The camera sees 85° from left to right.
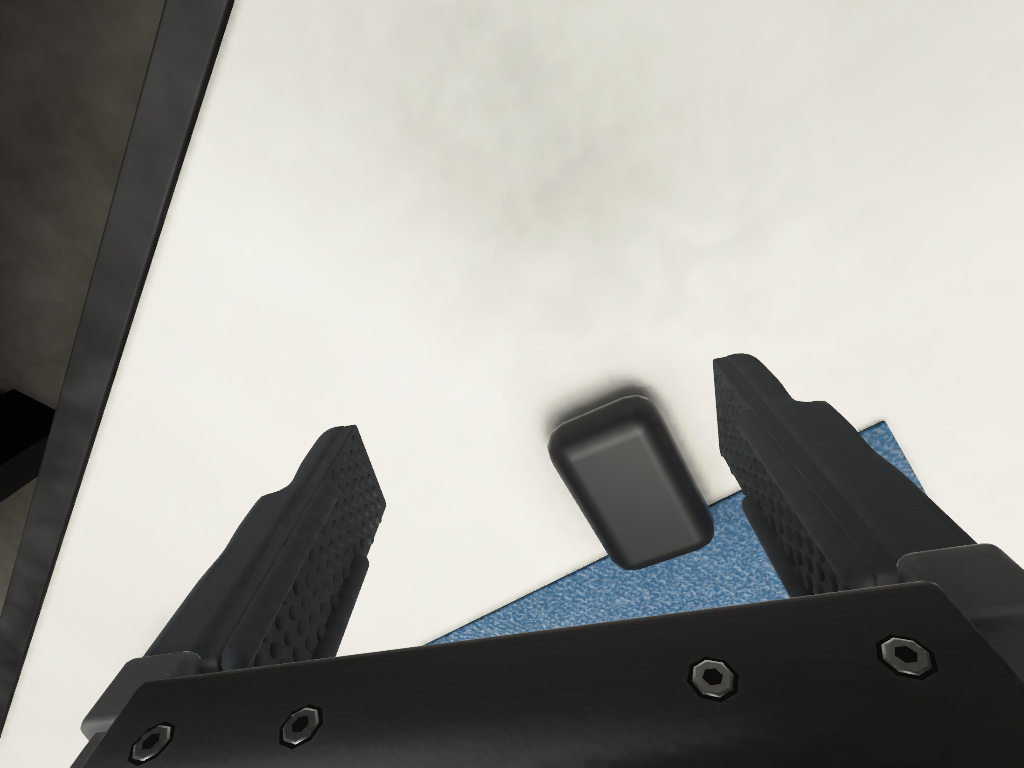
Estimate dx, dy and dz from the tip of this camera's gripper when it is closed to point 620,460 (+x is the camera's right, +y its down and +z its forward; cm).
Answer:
(4.9, 2.5, 13.6)

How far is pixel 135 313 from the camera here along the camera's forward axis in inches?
12.16

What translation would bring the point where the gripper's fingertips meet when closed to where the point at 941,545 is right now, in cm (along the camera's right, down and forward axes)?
(5.0, 0.7, -7.8)

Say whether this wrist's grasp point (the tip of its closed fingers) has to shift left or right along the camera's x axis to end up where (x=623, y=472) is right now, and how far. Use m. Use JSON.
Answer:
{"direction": "right", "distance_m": 0.051}

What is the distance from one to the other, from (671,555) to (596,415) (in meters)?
0.095

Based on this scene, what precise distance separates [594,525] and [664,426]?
0.232 ft

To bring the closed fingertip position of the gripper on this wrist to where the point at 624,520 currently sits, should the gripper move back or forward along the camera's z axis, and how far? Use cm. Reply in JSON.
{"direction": "forward", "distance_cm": 15.3}

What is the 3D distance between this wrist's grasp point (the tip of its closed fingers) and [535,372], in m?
0.153

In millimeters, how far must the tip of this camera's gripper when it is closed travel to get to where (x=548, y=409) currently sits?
161

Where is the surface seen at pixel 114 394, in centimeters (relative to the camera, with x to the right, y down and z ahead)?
(-23.7, 0.6, 33.4)

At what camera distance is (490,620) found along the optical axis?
387 millimetres

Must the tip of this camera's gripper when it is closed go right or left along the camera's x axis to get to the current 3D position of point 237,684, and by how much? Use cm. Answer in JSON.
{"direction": "left", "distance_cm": 4.0}

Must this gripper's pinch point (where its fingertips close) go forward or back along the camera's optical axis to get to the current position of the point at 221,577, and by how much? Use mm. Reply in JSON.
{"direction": "back", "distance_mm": 51}

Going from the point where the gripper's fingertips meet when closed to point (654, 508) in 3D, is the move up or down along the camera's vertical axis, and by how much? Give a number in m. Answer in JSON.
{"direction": "down", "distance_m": 0.052}

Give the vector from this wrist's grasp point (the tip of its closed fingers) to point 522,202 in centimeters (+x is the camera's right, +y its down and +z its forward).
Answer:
(-0.2, -10.0, 11.2)

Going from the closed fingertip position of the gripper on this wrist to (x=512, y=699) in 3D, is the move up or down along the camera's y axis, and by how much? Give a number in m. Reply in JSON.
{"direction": "down", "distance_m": 0.018}

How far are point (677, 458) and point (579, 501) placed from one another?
0.058m

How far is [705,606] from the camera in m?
0.364

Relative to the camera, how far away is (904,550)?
7.5 cm

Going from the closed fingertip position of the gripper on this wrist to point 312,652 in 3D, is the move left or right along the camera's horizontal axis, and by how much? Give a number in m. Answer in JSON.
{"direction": "left", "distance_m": 0.047}
